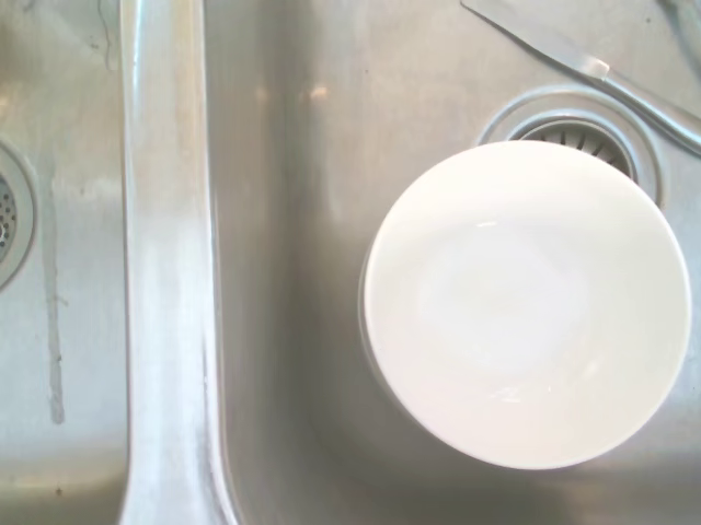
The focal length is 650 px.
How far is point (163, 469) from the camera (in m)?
0.22
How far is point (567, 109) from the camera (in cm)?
43.4
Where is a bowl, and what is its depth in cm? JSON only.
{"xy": [526, 307], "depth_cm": 34.7}
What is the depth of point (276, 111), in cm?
42.0
